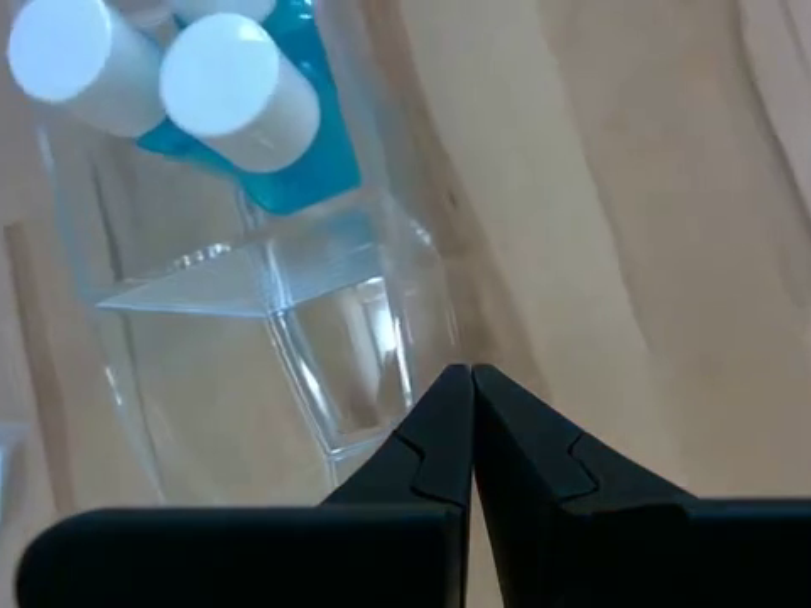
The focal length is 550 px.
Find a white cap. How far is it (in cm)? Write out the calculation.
Position in the image: (239, 95)
Opposite edges: (197, 137), (281, 54)
Span in pixels = sqrt((281 - 197)**2 + (137 - 54)**2) = 118 px
Real span ~ 2.2 cm
Depth = focal length * real span / span in pixels = 550 * 2.2 / 118 = 10.3 cm
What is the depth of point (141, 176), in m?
0.208
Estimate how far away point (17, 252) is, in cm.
21.6
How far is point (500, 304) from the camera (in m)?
0.180
